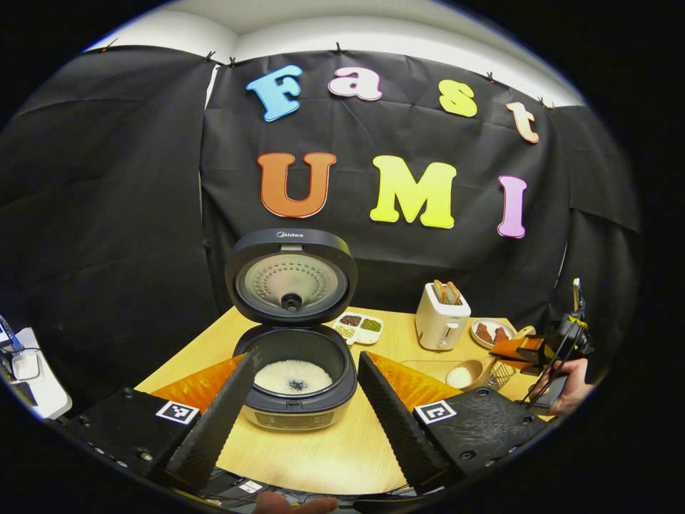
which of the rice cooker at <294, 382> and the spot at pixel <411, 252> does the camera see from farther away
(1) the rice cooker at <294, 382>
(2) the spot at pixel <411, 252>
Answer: 2
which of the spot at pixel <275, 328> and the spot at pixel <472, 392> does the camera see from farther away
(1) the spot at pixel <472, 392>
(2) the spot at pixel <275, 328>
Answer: 2
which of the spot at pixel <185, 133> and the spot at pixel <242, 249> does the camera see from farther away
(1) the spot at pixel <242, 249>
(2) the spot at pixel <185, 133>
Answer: 2
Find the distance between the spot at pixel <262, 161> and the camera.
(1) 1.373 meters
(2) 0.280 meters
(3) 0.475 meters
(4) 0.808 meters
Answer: 4
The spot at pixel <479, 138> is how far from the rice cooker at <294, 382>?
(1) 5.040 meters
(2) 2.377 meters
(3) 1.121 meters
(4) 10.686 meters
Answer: 3
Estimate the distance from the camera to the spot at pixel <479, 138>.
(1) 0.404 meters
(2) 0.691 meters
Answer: 2
